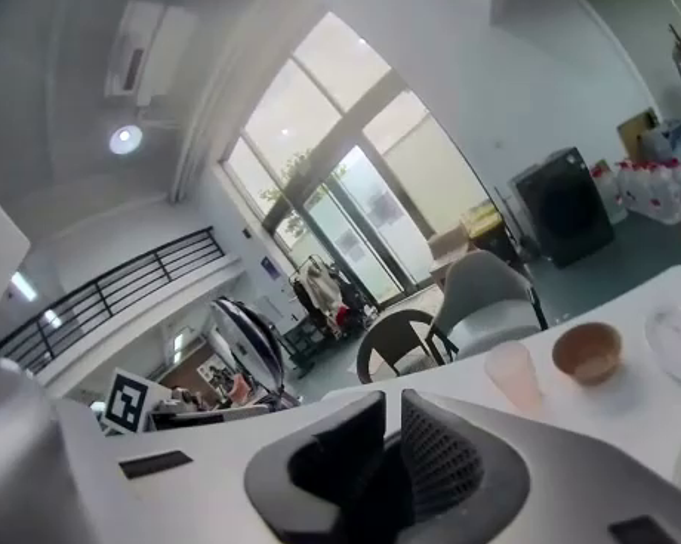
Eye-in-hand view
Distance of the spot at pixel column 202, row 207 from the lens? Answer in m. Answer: 9.043
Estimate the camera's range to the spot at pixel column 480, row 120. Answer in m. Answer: 3.287
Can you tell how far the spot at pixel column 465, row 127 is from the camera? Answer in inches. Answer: 137.5
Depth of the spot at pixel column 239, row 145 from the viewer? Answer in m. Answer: 7.436
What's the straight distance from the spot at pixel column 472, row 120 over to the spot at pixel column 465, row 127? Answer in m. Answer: 0.203
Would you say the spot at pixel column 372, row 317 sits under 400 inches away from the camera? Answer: yep
